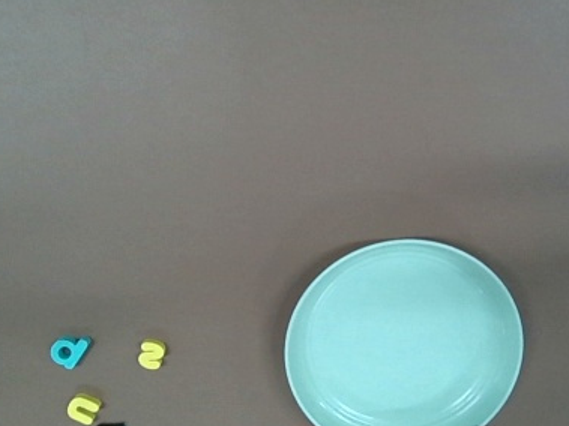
distance camera pixel column 326, row 330
[A] 91.3 cm
[B] 48.8 cm
[C] 26.1 cm
B
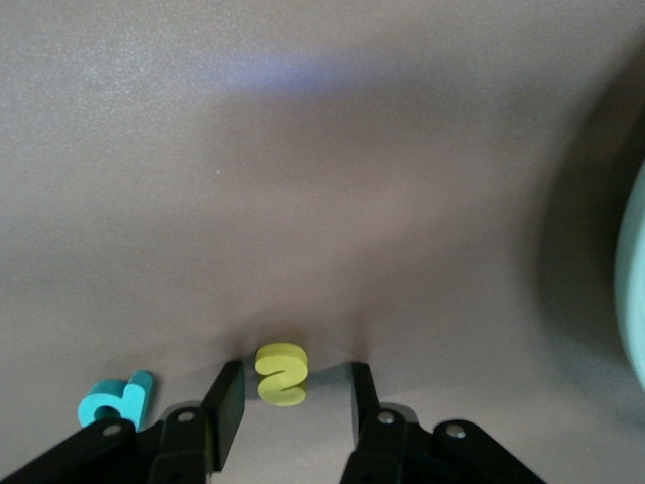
distance camera pixel column 601, row 99
[A] 7.7 cm
[B] 12.0 cm
[C] 5.0 cm
[D] 3.2 cm
B
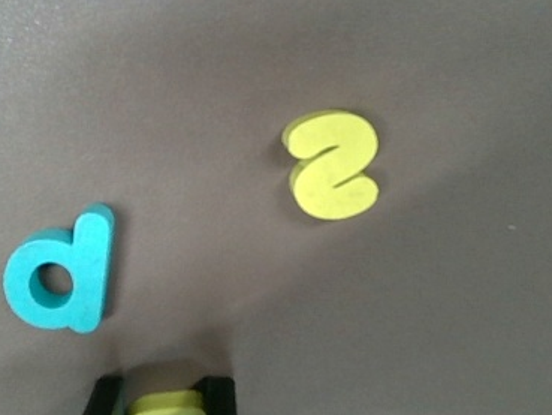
distance camera pixel column 406, row 12
[A] 13.4 cm
[B] 7.1 cm
A
